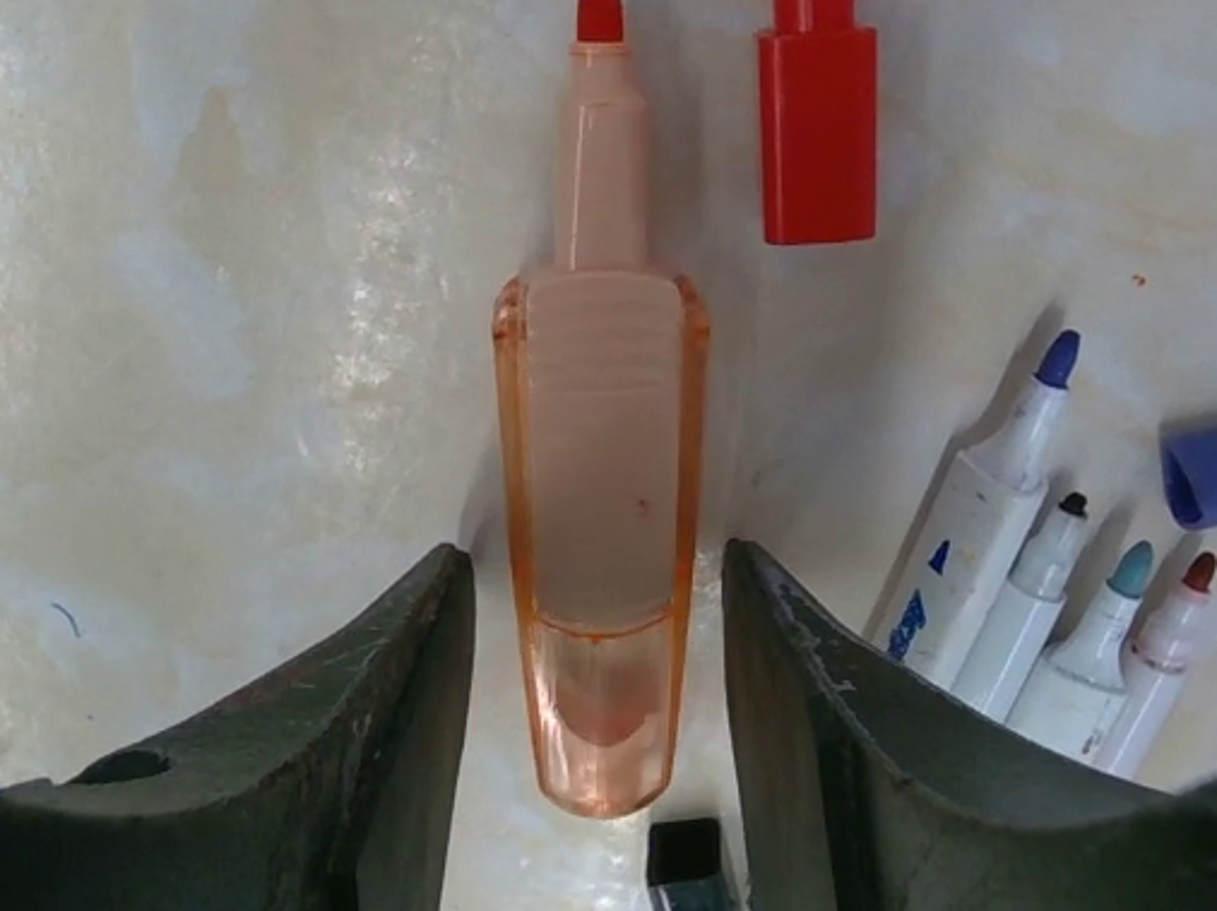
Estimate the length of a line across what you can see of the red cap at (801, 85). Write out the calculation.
Physical size ≈ 1.3 cm
Opposite edges: (761, 85), (876, 85)
Size in pixels = 876 - 761 = 115 px
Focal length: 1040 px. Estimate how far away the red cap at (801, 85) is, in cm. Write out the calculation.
Distance = focal length · physical size / size in pixels = 1040 · 1.3 / 115 = 11.8 cm
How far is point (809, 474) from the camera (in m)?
0.145
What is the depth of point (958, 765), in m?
0.074
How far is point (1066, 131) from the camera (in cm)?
12.5
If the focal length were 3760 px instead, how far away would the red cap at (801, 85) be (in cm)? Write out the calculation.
Distance = focal length · physical size / size in pixels = 3760 · 1.3 / 115 = 42.5 cm
